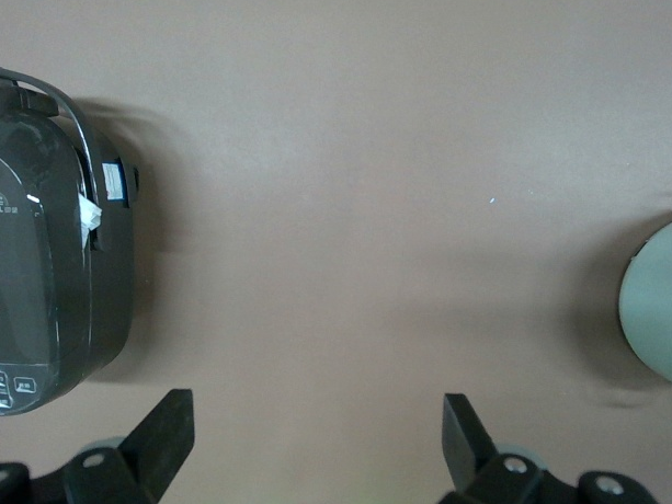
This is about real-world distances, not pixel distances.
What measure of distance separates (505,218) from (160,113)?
0.508 m

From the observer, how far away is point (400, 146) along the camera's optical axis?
588 millimetres

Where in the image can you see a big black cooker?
[46,241]

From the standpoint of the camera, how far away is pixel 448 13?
0.561 m

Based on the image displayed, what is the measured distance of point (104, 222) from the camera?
0.489 meters

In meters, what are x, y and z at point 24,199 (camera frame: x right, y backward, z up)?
(-0.309, -0.426, 0.052)

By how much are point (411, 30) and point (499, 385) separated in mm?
521

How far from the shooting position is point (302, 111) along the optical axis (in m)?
0.590

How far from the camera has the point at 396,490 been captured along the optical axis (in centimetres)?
66.2

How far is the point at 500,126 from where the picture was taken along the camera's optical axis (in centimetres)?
57.6

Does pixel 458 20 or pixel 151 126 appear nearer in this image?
pixel 458 20

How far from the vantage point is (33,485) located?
10.3 cm

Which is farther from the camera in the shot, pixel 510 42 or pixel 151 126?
pixel 151 126

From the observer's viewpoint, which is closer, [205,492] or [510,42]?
[510,42]

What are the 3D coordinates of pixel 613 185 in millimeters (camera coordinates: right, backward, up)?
(385, -577, 92)

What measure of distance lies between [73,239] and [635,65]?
0.729 metres

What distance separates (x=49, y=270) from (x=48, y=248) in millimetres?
23

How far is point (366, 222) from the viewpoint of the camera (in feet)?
1.983
